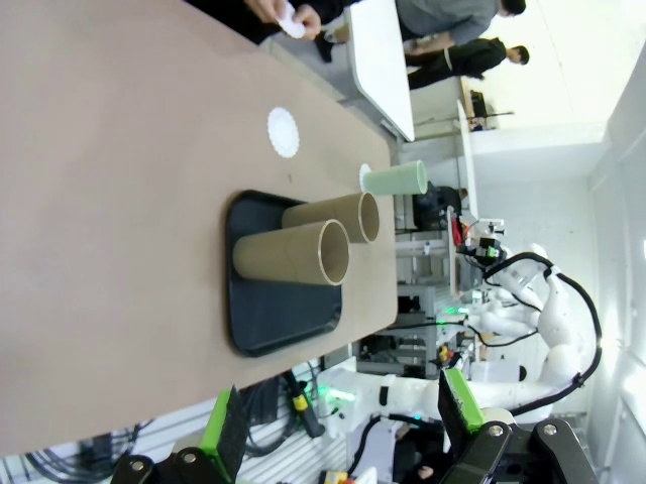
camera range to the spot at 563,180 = 156 inches.
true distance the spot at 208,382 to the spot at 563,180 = 192 inches.
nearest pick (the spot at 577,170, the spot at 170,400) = The spot at 170,400.
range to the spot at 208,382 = 19 inches.
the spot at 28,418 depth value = 10 inches.
